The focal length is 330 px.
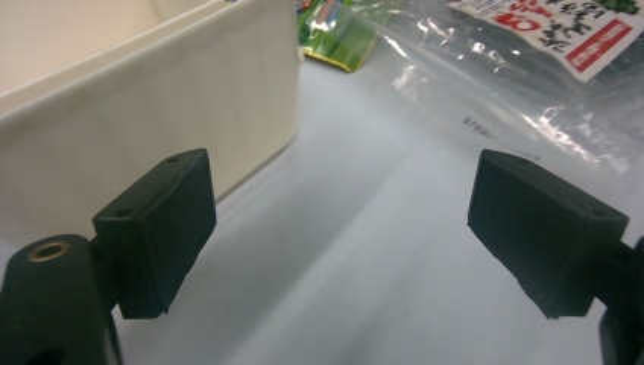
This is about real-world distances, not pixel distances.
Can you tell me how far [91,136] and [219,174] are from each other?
0.062m

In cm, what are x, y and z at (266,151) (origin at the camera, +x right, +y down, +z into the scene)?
(-2.8, -1.6, 16.8)

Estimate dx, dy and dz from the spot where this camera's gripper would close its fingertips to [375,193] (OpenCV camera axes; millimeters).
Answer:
(23, 10, 64)

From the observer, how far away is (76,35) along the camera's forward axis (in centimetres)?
21.5

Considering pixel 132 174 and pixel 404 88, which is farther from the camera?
pixel 404 88

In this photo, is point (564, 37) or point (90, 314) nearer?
point (90, 314)

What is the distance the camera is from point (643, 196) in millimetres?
174

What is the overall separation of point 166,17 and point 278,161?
0.480ft

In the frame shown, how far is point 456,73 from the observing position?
0.203m

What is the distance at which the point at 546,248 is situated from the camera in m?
0.073

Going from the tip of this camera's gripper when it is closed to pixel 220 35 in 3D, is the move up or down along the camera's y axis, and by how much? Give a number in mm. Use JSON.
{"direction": "up", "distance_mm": 41}

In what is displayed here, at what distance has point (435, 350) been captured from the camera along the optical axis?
127 mm

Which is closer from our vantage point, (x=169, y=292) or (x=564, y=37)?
(x=169, y=292)

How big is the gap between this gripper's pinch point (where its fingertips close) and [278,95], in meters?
0.057

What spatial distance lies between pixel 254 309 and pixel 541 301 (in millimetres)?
102

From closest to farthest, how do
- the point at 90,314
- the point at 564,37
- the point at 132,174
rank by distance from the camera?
the point at 90,314
the point at 132,174
the point at 564,37

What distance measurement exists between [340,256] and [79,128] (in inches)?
4.26

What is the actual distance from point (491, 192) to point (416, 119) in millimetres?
125

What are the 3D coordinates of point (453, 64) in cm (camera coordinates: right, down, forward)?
(8.1, -7.3, 20.3)

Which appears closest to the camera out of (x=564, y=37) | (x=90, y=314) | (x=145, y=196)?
(x=90, y=314)

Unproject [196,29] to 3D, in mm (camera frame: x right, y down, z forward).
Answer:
(-36, -44, 94)

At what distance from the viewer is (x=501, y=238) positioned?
0.281 feet

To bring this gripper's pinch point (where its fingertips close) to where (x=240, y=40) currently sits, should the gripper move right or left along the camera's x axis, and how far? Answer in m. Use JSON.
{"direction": "left", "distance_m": 0.032}

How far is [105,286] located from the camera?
62 mm

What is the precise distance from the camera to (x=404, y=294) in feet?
0.461

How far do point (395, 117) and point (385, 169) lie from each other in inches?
1.73

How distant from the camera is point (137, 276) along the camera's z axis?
0.067 metres
